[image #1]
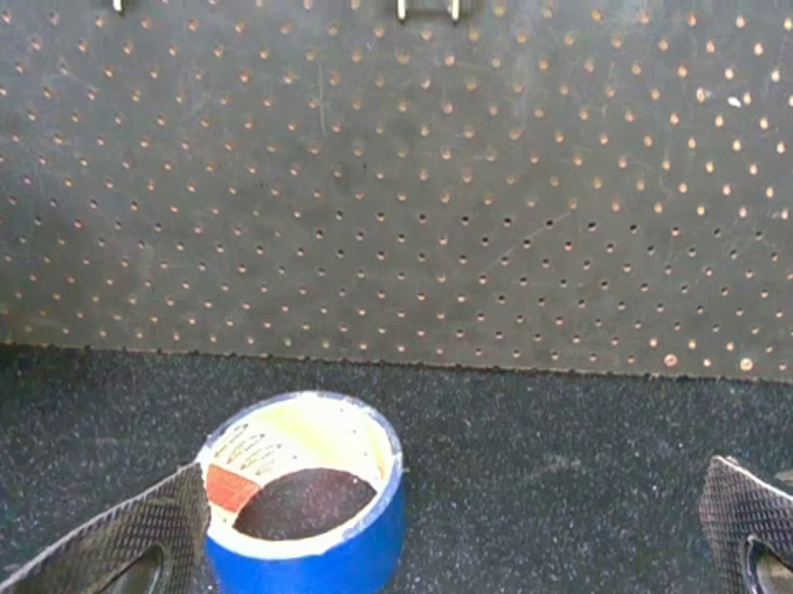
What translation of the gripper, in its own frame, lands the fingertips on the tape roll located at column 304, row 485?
8.2 centimetres to the left, 14.5 centimetres down and 12.8 centimetres forward from the fingertips.
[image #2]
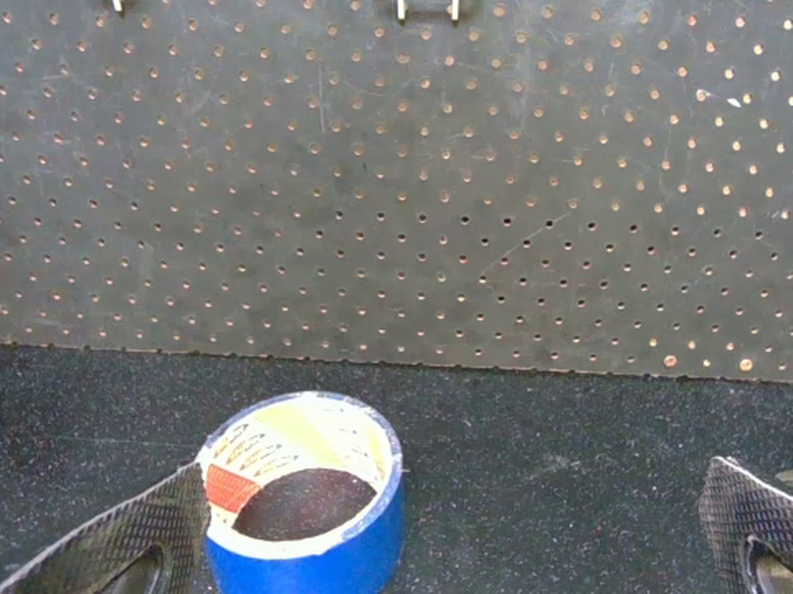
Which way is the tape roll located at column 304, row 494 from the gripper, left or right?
Left, I think.
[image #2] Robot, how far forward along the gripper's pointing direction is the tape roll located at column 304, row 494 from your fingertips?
12.3 centimetres or so.
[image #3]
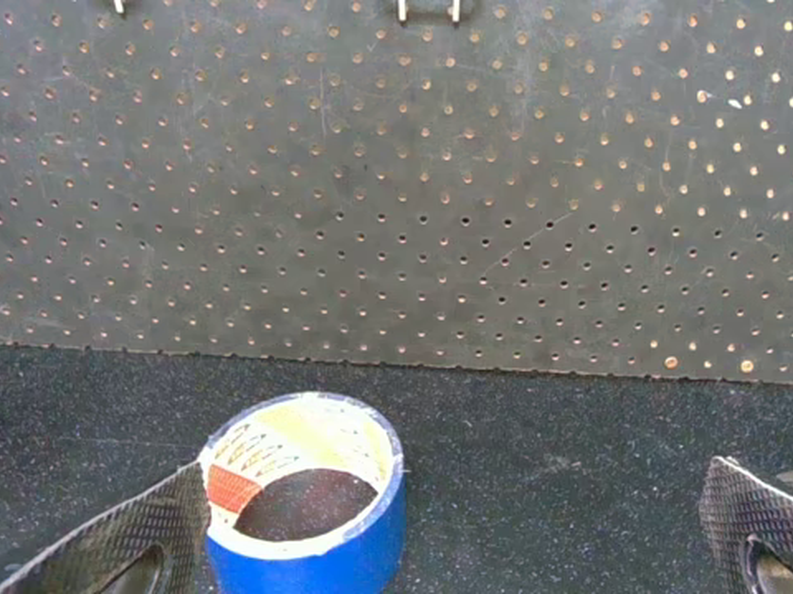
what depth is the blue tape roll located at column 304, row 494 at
27.8 centimetres.
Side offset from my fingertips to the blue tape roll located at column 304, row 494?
Roughly 8.1 centimetres to the left for the blue tape roll located at column 304, row 494.
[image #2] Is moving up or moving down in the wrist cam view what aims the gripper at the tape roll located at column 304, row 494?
Shift down, then it points at the tape roll located at column 304, row 494.
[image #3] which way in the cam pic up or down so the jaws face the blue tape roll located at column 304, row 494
It has to go down to point at the blue tape roll located at column 304, row 494.
